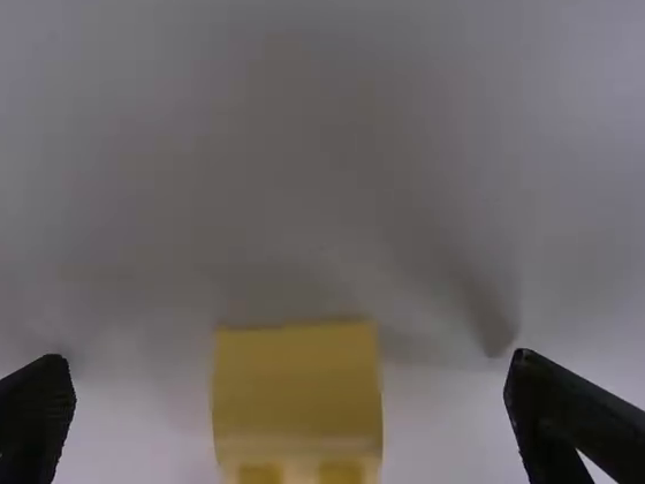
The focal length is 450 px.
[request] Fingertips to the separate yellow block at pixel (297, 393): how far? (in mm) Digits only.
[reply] 6
